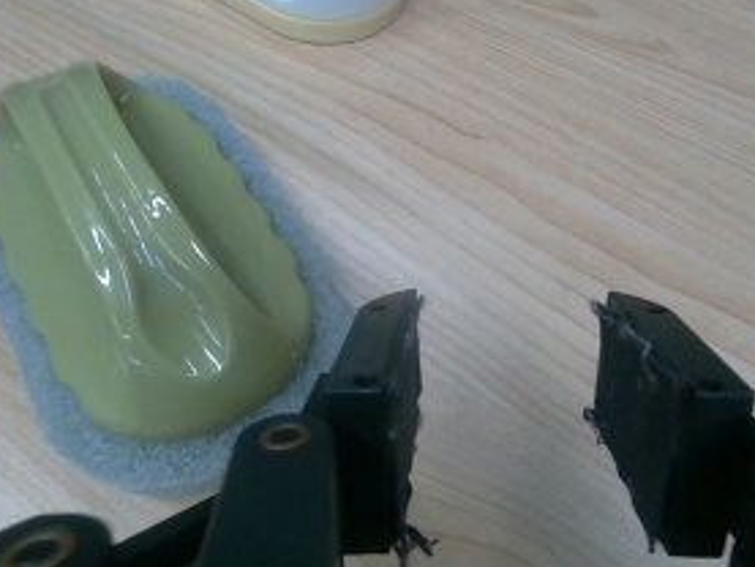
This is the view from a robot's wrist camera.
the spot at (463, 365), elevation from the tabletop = 0.0 inches
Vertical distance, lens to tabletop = 6.3 inches
